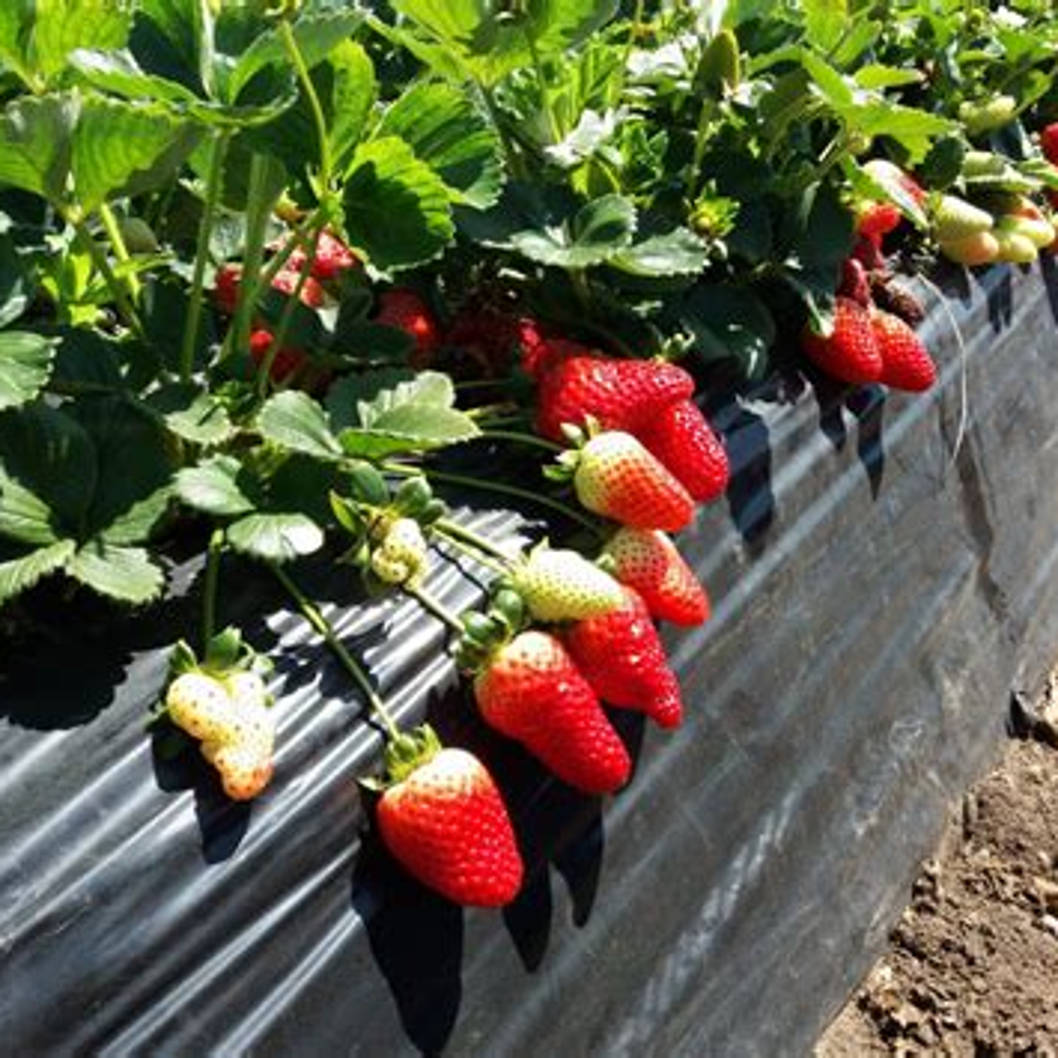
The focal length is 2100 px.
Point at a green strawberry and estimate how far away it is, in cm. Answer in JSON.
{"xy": [564, 585], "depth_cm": 59.4}
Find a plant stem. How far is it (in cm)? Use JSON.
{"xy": [204, 251], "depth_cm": 60.6}
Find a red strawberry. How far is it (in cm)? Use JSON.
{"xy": [448, 824], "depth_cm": 56.3}
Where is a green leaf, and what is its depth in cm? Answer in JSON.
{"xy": [58, 144], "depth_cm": 52.8}
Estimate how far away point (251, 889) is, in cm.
55.6
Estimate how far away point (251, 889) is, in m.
0.556
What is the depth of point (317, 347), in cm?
65.9
